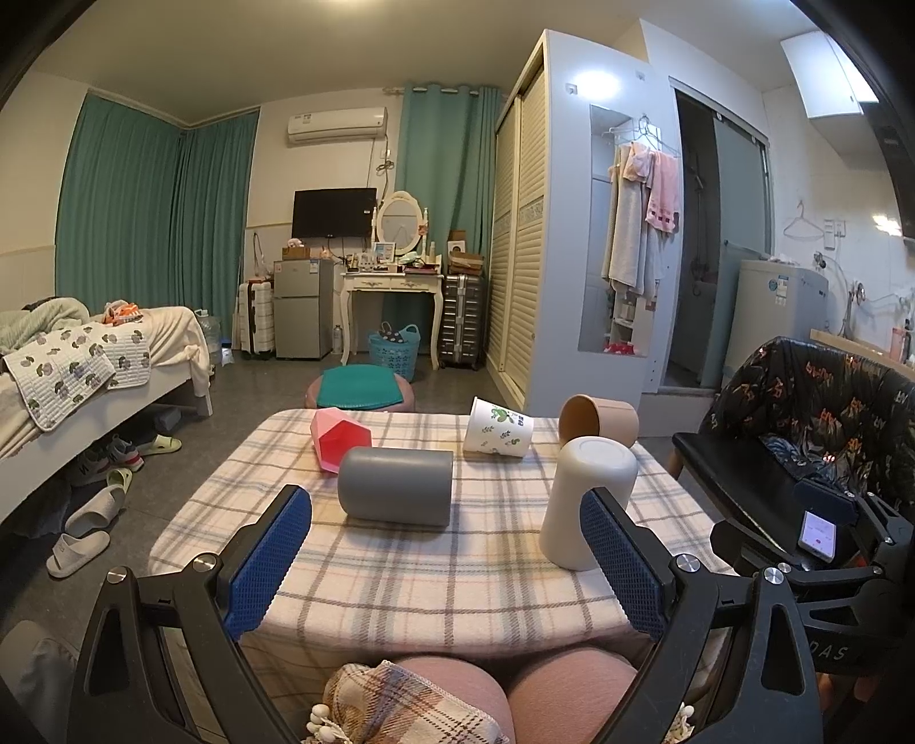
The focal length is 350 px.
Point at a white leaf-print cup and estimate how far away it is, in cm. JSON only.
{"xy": [497, 434], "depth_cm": 42.2}
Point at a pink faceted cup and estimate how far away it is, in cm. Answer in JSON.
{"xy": [338, 440], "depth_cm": 37.2}
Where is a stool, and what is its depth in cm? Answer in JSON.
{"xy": [358, 388], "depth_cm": 78.4}
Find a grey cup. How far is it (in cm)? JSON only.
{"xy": [394, 486], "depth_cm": 29.0}
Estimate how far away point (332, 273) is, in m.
2.701
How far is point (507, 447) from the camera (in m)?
0.425
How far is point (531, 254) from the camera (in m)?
1.649
